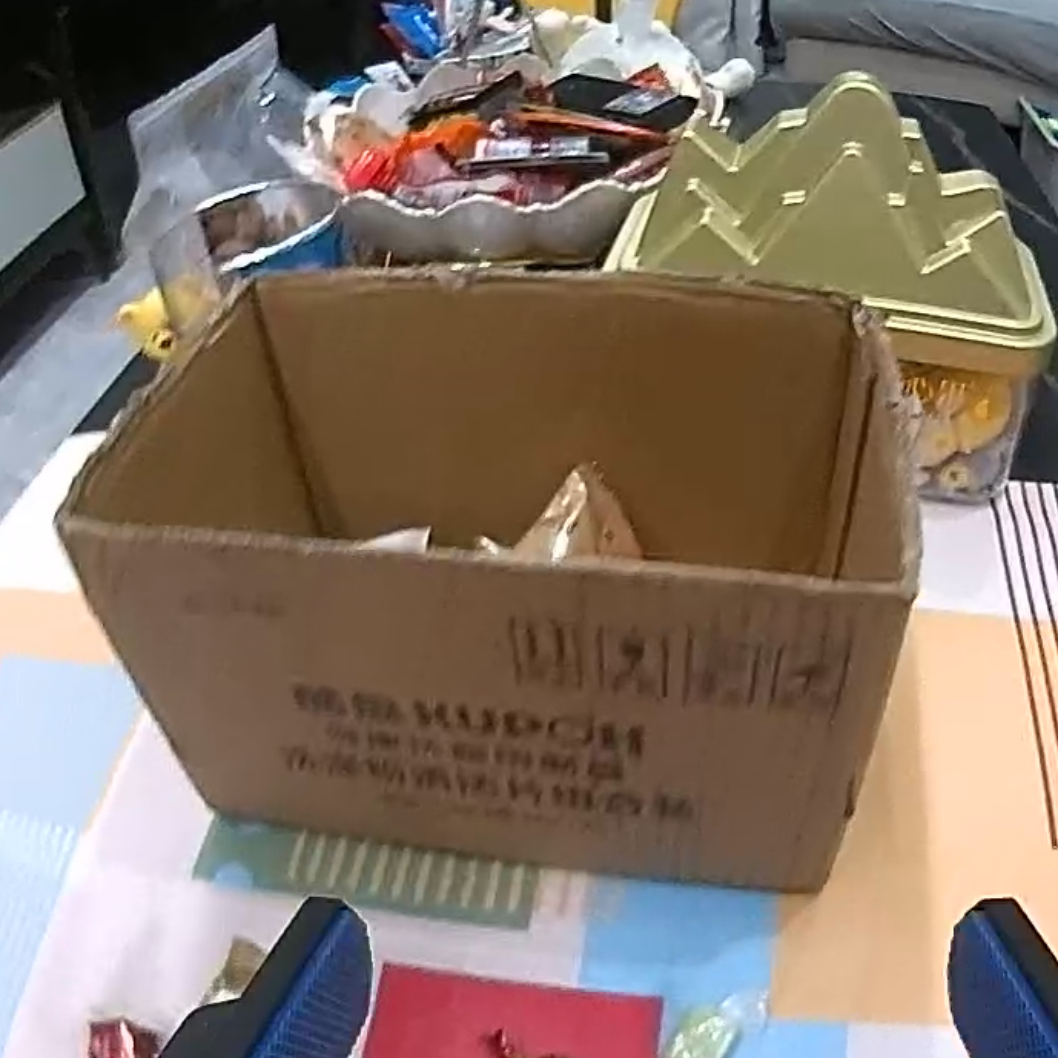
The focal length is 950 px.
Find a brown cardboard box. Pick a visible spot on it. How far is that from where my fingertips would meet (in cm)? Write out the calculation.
Where the fingertips would meet: pixel (668, 909), depth ≈ 12.9 cm
Brown cardboard box: pixel (625, 717), depth ≈ 24.8 cm
Ahead = object depth - fingertip depth = 24.8 - 12.9 = 11.9 cm
Right of the fingertips ≈ -1.0 cm
Down from the fingertips ≈ -1.8 cm
Distance = √(ahead² + right² + down²) = √(11.9² + (-1.0)² + (-1.8)²) = 12.1 cm
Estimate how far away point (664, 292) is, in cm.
30.8
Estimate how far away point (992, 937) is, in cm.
10.4
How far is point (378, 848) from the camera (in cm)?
33.4
